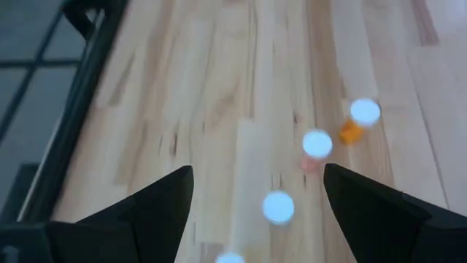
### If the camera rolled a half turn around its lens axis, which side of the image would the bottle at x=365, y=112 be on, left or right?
left

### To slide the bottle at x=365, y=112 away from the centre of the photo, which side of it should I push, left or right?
left

